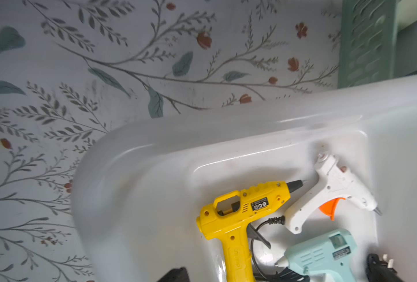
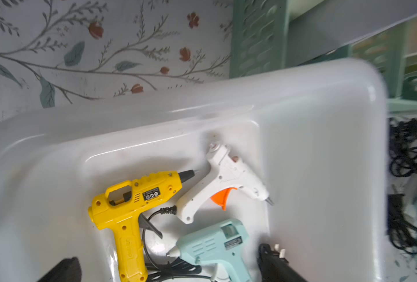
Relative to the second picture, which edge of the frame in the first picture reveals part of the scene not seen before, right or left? left
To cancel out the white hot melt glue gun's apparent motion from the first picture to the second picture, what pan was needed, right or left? left
